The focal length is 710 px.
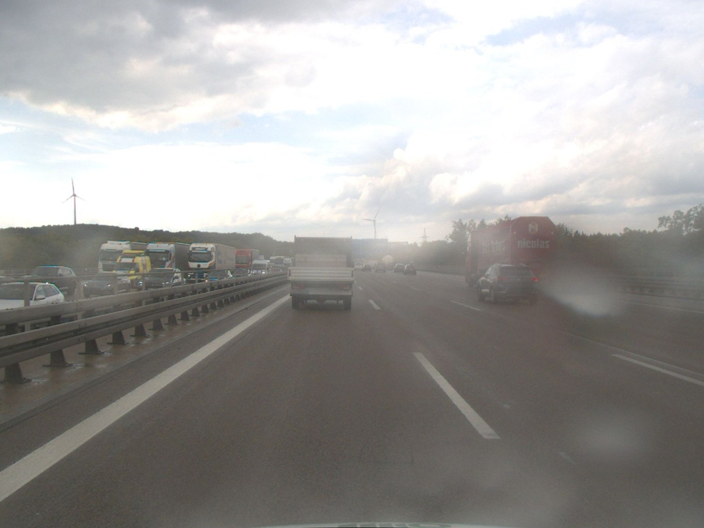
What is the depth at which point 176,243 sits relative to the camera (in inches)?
2932

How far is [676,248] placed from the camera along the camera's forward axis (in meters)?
69.1

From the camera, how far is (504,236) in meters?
37.7

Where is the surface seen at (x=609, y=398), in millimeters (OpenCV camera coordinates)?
(2884, 1437, 7946)

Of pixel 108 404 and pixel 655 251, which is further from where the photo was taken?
pixel 655 251

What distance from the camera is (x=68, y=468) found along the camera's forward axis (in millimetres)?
5186

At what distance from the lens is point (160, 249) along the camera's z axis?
236 ft

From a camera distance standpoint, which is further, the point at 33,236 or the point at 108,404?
the point at 33,236

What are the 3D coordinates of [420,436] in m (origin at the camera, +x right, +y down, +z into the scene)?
(0.60, 1.42, 6.14)

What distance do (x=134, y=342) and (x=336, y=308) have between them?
11683 mm

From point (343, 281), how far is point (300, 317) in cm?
224

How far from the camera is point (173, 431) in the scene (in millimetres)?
6241

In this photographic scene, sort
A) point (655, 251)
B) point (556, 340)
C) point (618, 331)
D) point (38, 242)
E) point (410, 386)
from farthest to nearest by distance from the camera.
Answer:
point (38, 242) > point (655, 251) > point (618, 331) > point (556, 340) > point (410, 386)

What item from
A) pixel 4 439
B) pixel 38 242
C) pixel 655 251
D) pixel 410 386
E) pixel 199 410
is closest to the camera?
pixel 4 439

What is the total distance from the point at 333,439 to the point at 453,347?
275 inches

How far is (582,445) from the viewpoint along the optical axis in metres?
5.83

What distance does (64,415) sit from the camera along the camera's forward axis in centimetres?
683

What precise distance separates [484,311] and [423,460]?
56.6ft

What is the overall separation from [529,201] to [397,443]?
33.3 m

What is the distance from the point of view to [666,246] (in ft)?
226

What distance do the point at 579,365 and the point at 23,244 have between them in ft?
247

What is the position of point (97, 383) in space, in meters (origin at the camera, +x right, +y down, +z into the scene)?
(-3.07, 1.37, 8.62)

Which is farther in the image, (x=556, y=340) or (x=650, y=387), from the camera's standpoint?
(x=556, y=340)
